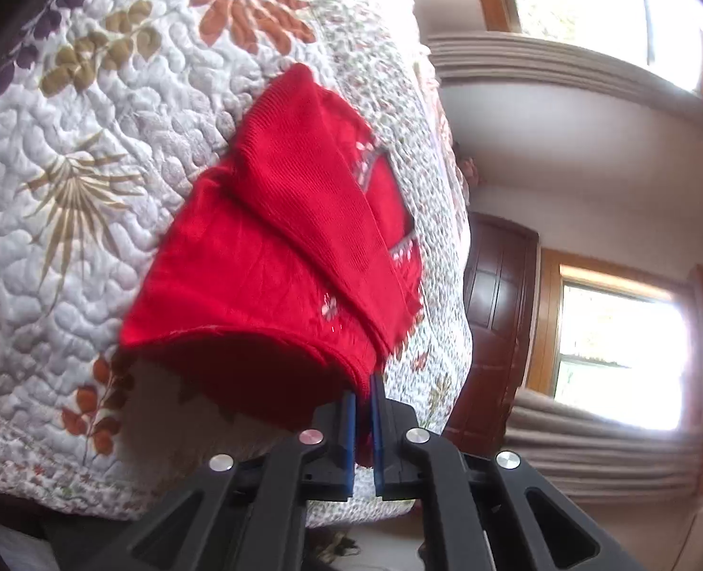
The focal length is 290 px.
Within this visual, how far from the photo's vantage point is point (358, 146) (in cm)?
34.2

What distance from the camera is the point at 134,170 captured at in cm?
14.7

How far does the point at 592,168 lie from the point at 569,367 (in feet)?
4.663

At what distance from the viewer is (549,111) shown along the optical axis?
50.23 inches

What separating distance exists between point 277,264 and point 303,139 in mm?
133

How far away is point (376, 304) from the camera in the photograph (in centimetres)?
44.3

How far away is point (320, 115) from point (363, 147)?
0.288 feet

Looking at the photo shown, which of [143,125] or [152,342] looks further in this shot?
[152,342]

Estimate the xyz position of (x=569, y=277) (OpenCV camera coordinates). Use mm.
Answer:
(1471, -80, 1563)

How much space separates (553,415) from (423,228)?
119.0 centimetres

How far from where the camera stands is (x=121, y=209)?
0.147 meters

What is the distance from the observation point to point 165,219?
0.179 meters

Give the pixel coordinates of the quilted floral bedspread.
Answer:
[78,171]

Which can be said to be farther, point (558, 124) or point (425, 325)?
point (558, 124)

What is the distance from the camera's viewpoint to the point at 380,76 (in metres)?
0.338

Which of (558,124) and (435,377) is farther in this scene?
(558,124)

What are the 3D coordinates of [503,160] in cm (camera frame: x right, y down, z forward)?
(114.0, -96.8, 184.6)

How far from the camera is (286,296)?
294mm
